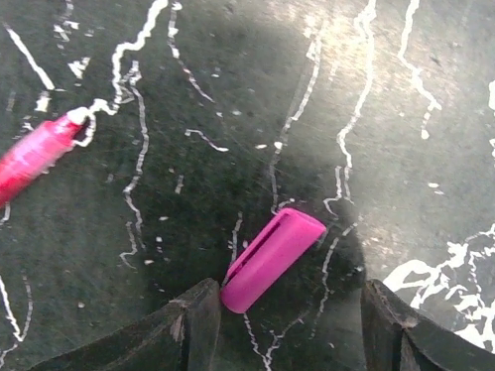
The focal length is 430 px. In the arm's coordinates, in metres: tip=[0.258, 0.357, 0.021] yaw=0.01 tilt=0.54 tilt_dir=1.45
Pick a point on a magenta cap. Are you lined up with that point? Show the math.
Magenta cap: pixel (291, 233)
Going straight down, the gripper lands at: (287, 282)
Error right in the picture ≈ 0.001 m
Error up in the picture ≈ 0.021 m
Picture right, in the arm's axes = (cos(yaw), sin(yaw)) = (cos(0.01), sin(0.01)) = (1.000, 0.010)
Picture up, in the arm's axes = (-sin(yaw), cos(yaw)) = (-0.010, 1.000)
Move = error right × picture right + error up × picture up = 0.001 × (1.000, 0.010) + 0.021 × (-0.010, 1.000) = (0.001, 0.021) m
New position = tip + move = (0.258, 0.357) + (0.001, 0.021) = (0.259, 0.378) m
Distance to move = √(0.001² + 0.021²) = 0.021 m
Lined up (within 0.02 m)? 0.021 ≥ 0.02, so no
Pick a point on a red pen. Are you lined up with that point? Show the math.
Red pen: pixel (34, 154)
Going straight down, the gripper lands at: (287, 282)
Error right in the picture ≈ -0.072 m
Error up in the picture ≈ 0.048 m
Picture right, in the arm's axes = (cos(yaw), sin(yaw)) = (cos(0.01), sin(0.01)) = (1.000, 0.010)
Picture up, in the arm's axes = (-sin(yaw), cos(yaw)) = (-0.010, 1.000)
Move = error right × picture right + error up × picture up = -0.072 × (1.000, 0.010) + 0.048 × (-0.010, 1.000) = (-0.072, 0.047) m
New position = tip + move = (0.258, 0.357) + (-0.072, 0.047) = (0.186, 0.404) m
Distance to move = √((-0.072)² + 0.047²) = 0.086 m
Lined up (within 0.02 m)? 0.086 ≥ 0.02, so no
